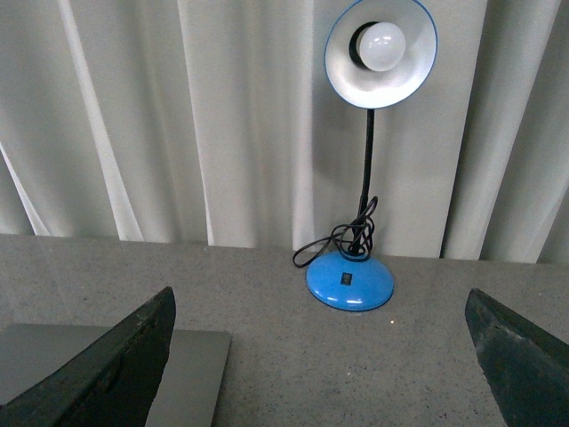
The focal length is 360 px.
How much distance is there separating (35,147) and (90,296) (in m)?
0.283

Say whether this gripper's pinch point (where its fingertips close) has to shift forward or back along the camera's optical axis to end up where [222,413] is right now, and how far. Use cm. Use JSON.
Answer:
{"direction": "forward", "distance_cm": 28.0}

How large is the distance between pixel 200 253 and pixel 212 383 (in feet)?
0.924

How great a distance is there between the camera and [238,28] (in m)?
0.483

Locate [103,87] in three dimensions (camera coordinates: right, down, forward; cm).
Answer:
(-26.6, -19.1, 51.4)

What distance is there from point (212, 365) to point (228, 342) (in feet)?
0.125

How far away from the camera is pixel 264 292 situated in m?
0.550

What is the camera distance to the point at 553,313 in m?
0.510

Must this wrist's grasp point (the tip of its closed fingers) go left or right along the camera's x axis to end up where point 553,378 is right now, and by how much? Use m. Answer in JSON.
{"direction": "right", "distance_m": 0.046}

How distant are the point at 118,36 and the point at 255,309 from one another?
43.6cm

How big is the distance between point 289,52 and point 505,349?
496 millimetres

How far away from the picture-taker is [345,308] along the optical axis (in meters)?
0.511

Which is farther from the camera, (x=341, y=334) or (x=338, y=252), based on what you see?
(x=338, y=252)

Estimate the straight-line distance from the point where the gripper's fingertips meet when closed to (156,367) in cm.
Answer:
4.4

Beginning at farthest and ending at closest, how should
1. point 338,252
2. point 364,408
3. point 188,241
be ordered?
point 188,241, point 338,252, point 364,408

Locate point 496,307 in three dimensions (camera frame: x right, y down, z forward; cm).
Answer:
(5.5, 2.3, 9.1)

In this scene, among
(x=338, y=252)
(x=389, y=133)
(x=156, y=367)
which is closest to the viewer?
(x=156, y=367)

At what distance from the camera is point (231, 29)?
47.9cm

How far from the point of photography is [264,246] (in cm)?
67.4

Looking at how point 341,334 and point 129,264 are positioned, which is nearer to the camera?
point 341,334

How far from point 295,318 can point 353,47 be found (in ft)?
1.165

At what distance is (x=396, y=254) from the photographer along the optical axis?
25.12 inches

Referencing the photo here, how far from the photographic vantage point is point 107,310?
20.21 inches

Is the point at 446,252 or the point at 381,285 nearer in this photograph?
the point at 381,285

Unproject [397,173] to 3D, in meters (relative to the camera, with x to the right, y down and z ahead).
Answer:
(0.178, -0.069, 0.558)

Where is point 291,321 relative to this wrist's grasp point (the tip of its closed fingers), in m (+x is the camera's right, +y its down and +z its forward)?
(0.001, 0.123, 0.395)

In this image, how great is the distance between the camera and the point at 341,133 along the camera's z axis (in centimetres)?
54.6
